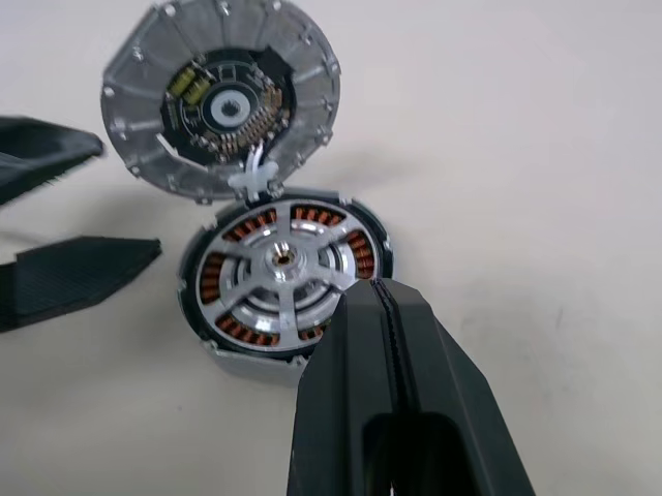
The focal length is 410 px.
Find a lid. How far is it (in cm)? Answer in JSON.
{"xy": [221, 90], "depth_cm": 15.9}
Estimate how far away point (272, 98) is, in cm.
16.9
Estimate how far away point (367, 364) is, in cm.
6.5
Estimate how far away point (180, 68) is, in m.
0.145
